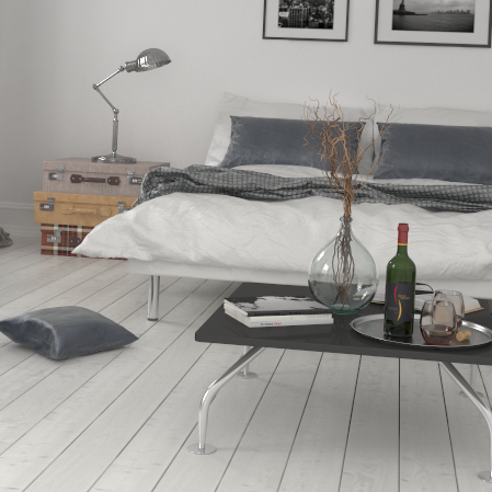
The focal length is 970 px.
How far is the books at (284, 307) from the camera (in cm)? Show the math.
Edge pixels: (226, 307), (319, 303)
Physical size: about 27.0 cm
Size in pixels = sqrt((319 - 226)^2 + (307 - 303)^2) = 93 px
Distance from the camera = focal length * physical size / size in pixels = 970 * 27.0 / 93 = 281.6 cm
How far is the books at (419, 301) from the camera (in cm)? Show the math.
Edge pixels: (375, 293), (482, 308)
Physical size: about 34.2 cm
Size in pixels = sqrt((482 - 375)^2 + (308 - 293)^2) = 108 px
Distance from the camera = focal length * physical size / size in pixels = 970 * 34.2 / 108 = 307.2 cm
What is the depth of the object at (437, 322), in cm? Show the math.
Edge pixels: (441, 300), (441, 345)
Physical size: about 12.0 cm
Size in pixels = 345 - 300 = 45 px
Distance from the camera = focal length * physical size / size in pixels = 970 * 12.0 / 45 = 258.7 cm
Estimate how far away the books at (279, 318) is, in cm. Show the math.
Edge pixels: (227, 315), (333, 317)
Physical size: about 30.2 cm
Size in pixels = sqrt((333 - 227)^2 + (317 - 315)^2) = 106 px
Distance from the camera = focal length * physical size / size in pixels = 970 * 30.2 / 106 = 276.4 cm
